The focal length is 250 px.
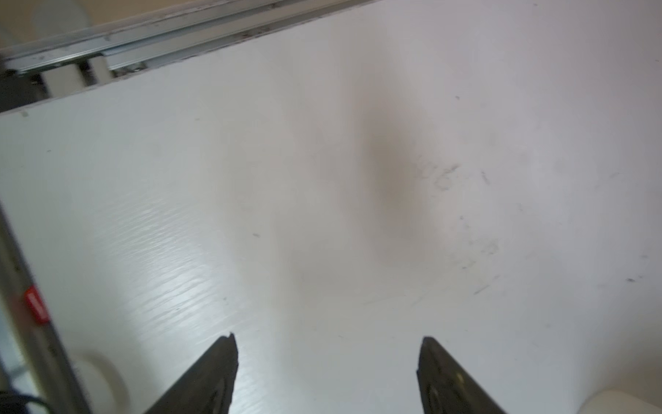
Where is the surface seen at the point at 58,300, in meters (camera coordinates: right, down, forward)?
(-0.163, 0.052, 0.143)

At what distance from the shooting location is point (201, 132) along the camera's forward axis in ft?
0.554

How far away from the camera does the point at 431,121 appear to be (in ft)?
0.681

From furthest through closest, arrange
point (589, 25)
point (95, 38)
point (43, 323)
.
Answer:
point (589, 25) → point (95, 38) → point (43, 323)

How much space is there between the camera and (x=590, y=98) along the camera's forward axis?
9.81 inches

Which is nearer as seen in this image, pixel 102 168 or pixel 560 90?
pixel 102 168

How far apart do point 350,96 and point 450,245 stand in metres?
0.138

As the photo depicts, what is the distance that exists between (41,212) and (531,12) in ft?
1.390

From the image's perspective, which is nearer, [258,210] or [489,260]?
[258,210]

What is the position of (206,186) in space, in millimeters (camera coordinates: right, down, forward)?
(-85, -13, 166)

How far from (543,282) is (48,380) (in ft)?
1.170

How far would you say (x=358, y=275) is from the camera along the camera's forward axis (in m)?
0.182

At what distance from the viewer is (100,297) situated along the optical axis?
0.147 meters

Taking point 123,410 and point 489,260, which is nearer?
point 123,410

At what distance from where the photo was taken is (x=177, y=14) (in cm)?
19.3

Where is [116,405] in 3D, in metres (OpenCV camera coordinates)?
(-0.130, 0.113, 0.144)

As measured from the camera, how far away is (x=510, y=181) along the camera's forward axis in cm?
21.9

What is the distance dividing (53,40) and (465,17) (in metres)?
0.325

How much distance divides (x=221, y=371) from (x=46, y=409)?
13.8 centimetres

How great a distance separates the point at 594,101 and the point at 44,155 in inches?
18.00

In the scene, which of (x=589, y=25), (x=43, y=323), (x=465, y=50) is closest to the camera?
(x=43, y=323)

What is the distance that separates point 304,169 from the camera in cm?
18.1

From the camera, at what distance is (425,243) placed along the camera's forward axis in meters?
0.195
